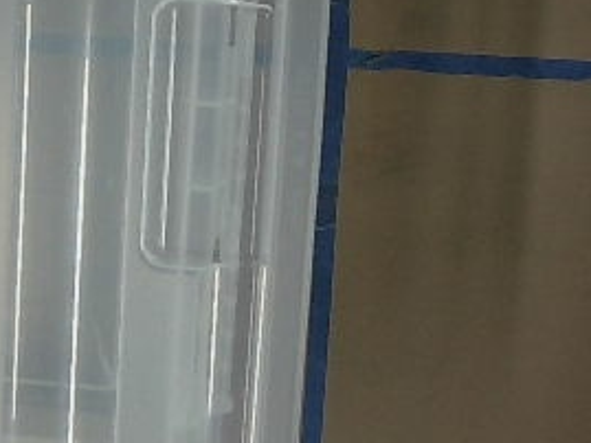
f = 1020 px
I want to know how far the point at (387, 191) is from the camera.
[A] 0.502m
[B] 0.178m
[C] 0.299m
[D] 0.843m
[A]
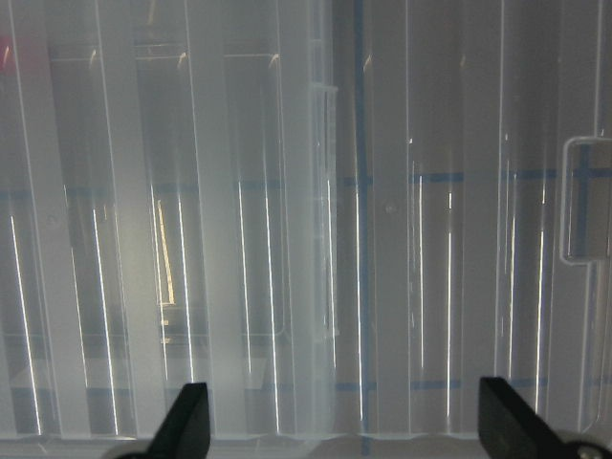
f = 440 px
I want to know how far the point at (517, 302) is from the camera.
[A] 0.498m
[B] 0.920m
[A]
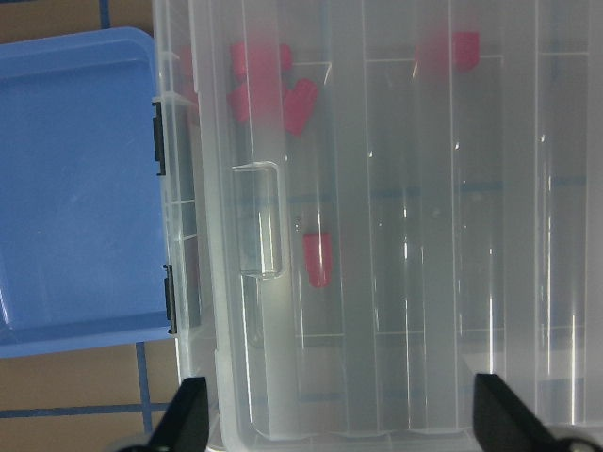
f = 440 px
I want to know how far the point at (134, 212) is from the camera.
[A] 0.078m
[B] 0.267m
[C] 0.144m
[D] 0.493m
[D]
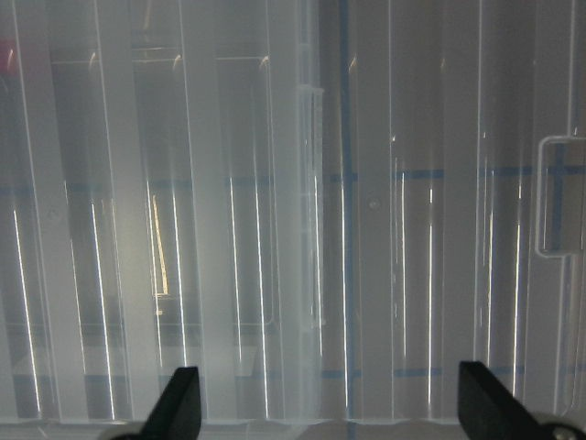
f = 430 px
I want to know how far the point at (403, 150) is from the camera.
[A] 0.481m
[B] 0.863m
[A]
